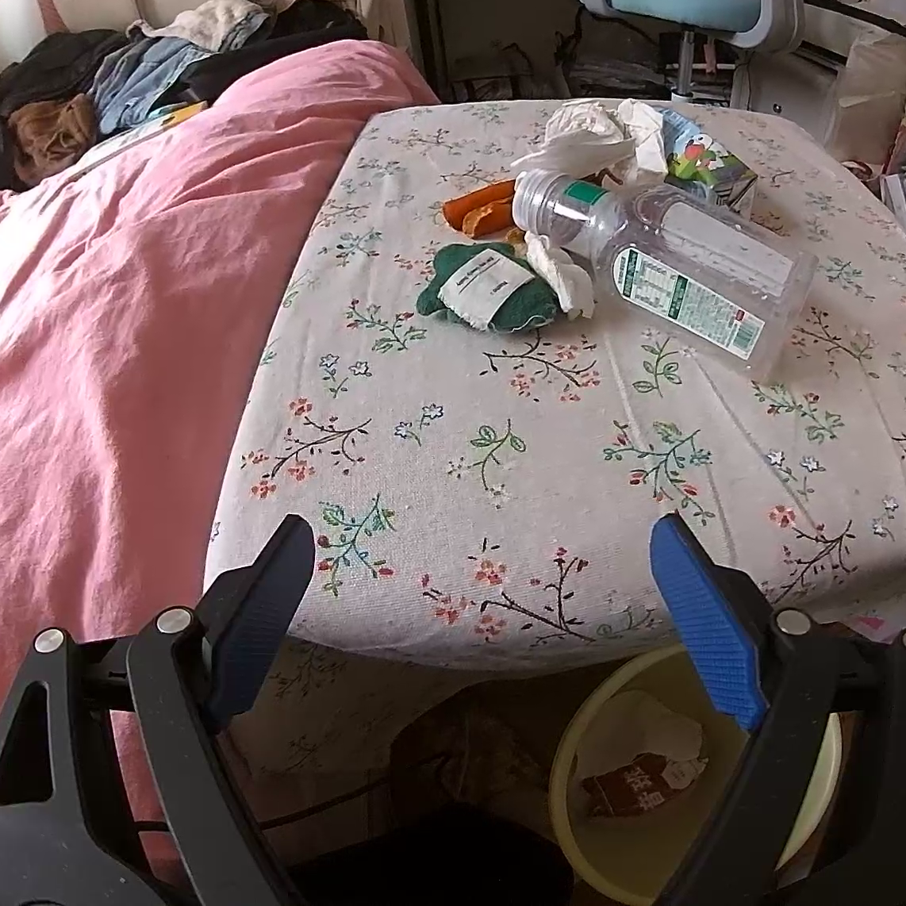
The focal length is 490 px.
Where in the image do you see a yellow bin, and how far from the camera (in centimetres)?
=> (689, 764), 36.7 cm
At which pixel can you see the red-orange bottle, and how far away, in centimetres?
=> Not visible.
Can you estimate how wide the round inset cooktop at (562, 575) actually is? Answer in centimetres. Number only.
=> No round inset cooktop in view.
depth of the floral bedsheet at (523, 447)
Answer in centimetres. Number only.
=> 19.7
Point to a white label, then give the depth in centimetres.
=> (487, 288), 22.7 cm
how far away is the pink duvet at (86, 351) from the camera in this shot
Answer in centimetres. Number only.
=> 20.8
